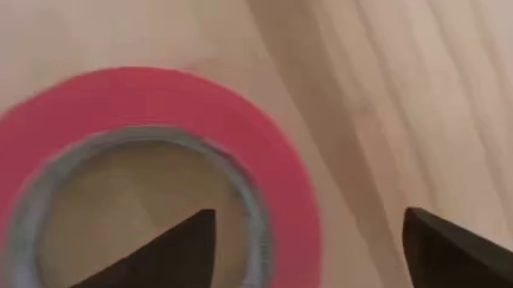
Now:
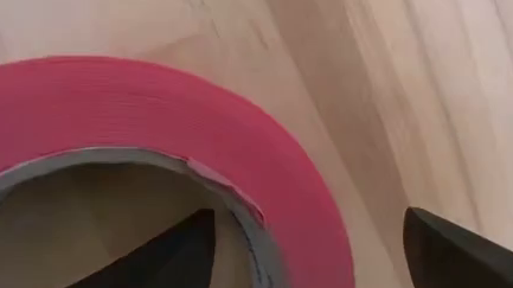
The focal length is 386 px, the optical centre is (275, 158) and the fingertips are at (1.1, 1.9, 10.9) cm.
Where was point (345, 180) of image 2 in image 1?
[322, 167]
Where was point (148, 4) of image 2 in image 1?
[178, 35]
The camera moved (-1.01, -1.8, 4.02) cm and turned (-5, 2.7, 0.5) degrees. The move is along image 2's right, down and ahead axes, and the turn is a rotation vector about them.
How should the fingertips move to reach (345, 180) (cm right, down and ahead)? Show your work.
Match in image 1: (322, 167)
Lens distortion: small
Corrected for the turn = (322, 167) rotated by (5, -2.7, -0.5) degrees = (304, 133)
Parallax in y = 133 - 180 = -47 px
Pixels from centre = 133 - 158 = -25 px
Depth = (focal length * move down - pixels from centre * move ahead) / parallax = (386 * (-1.8) - (-25) * 4.02) / (-47) = (-694.8 - (-100.5)) / (-47) = -594.3 / (-47) = 12.6 cm
Right of the camera = (x - centre x) * depth / focal length = (345 - 275) * 12.6 / 386 = 2.3 cm
Down from the camera = (y - centre y) * depth / focal length = (180 - 158) * 12.6 / 386 = 0.7 cm
From the fingertips = (right, down, depth) - fingertips = (2.3, 0.7, 12.6) - (1.1, 1.9, 10.9) = (1.2, -1.2, 1.7) cm
Would the fingertips close on that exact spot? no
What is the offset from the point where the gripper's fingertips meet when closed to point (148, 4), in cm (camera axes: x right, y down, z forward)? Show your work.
Match in image 1: (178, 35)
Lens distortion: small
Corrected for the turn = (178, 35) rotated by (5, -2.7, -0.5) degrees = (154, -4)
Parallax in y = -4 - 4 = -8 px, too small to triangulate
Depth ≈ 10.3 cm
Right of the camera = (x - centre x) * depth / focal length = (148 - 275) * 10.3 / 386 = -3.4 cm
Down from the camera = (y - centre y) * depth / focal length = (4 - 158) * 10.3 / 386 = -4.1 cm
From the fingertips = (right, down, depth) - fingertips = (-3.4, -4.1, 10.3) - (1.1, 1.9, 10.9) = (-4.5, -6.0, -0.6) cm
Would the fingertips close on that exact spot? no
